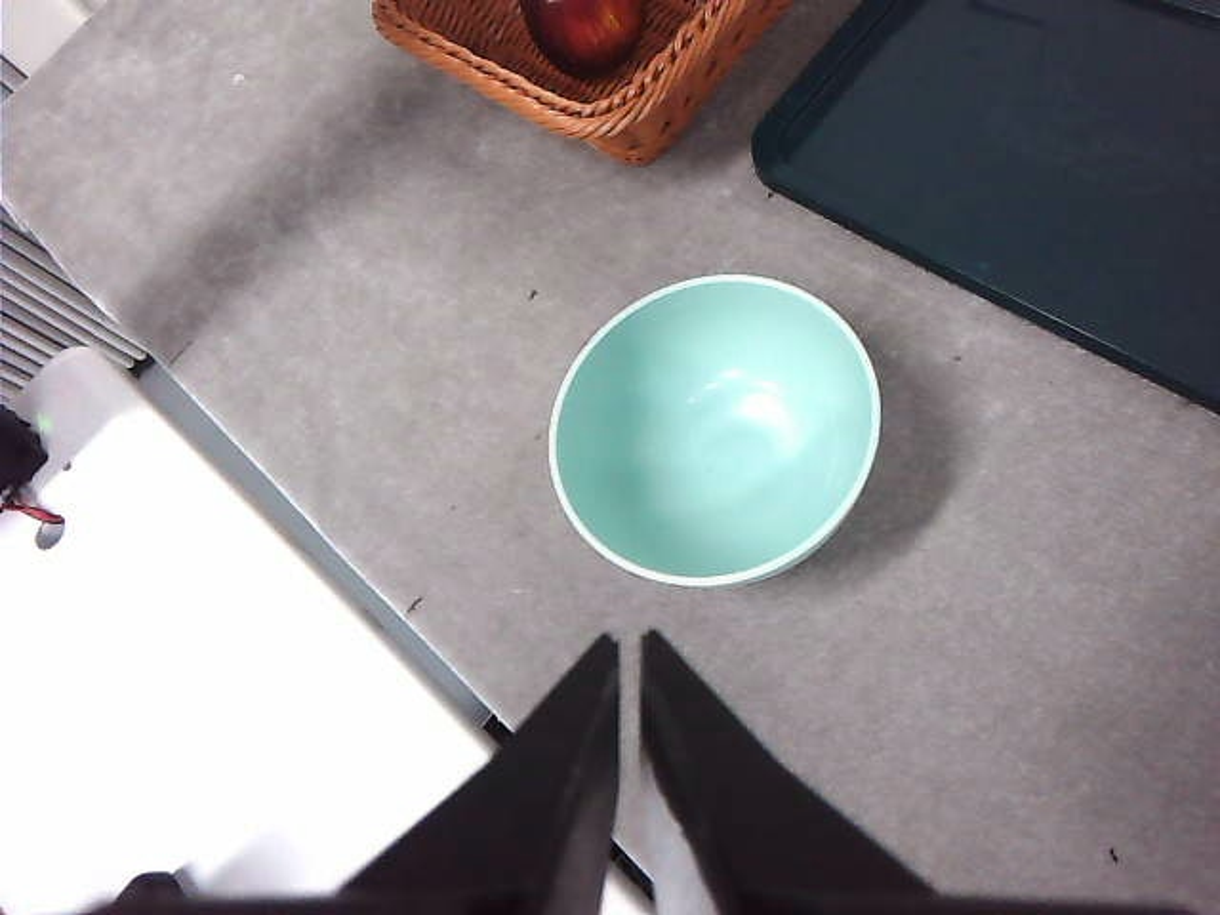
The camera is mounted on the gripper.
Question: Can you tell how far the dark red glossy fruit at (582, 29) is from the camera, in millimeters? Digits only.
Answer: 421

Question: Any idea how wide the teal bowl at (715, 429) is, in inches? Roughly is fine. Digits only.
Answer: 5

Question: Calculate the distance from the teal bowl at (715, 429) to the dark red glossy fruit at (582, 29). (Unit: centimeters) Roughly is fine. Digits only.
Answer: 21

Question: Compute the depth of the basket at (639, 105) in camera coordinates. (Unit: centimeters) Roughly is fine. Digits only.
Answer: 37

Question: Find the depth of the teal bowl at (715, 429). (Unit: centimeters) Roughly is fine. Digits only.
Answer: 36

